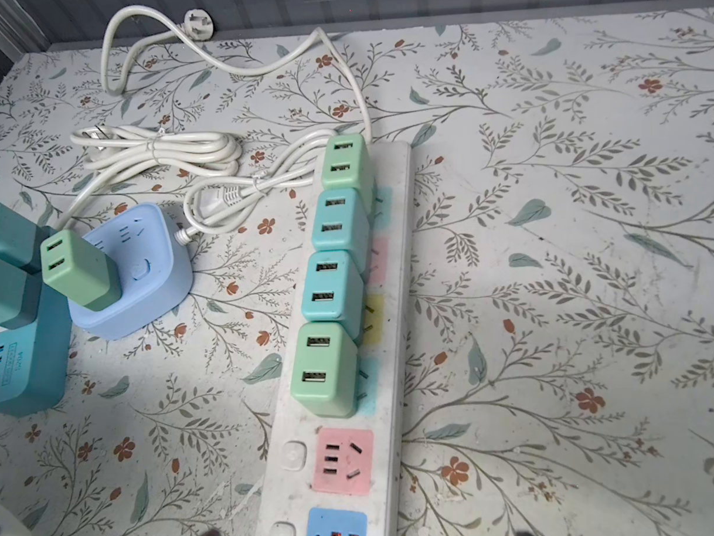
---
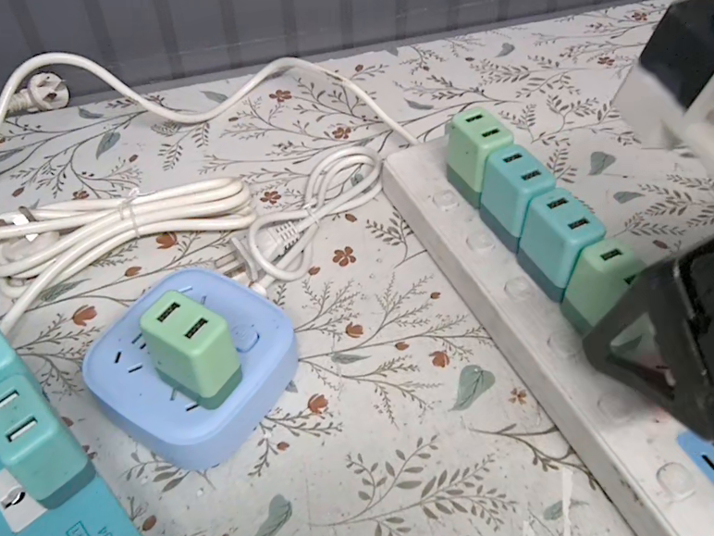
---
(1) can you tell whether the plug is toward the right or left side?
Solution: left
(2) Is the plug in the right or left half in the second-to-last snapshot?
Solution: left
